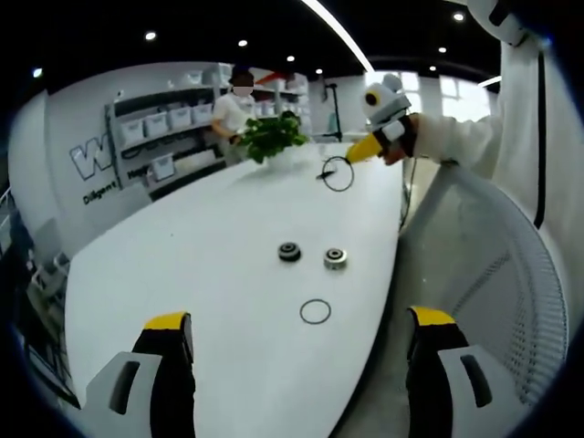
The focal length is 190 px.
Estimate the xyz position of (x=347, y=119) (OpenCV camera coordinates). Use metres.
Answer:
(1.426, -2.964, 4.827)

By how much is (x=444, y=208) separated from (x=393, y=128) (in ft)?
0.567

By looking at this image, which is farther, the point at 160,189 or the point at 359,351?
the point at 160,189

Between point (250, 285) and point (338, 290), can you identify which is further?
point (250, 285)

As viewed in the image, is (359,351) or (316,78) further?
(316,78)

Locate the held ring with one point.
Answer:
[338, 173]

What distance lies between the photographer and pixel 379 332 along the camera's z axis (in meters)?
0.228

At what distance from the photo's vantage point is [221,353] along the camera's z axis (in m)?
0.202

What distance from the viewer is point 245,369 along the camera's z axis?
18.3 cm

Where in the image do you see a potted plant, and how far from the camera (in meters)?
[268, 137], 0.855 meters

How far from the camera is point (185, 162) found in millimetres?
2188

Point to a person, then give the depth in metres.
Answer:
(238, 104), 1.446 metres

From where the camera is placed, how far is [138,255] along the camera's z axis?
0.430 m

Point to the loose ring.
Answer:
(315, 312)

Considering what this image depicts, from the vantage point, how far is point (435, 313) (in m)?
0.079

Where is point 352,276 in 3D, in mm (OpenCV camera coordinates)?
(93, 86, 308)

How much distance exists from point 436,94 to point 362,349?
5.995 metres

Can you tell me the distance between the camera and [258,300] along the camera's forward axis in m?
0.284

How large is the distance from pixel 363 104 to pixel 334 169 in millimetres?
659

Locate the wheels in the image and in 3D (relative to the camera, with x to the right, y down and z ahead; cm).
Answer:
(289, 252), at (-1.3, 5.2, 36.0)

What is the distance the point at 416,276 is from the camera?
0.901ft

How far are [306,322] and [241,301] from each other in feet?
0.362
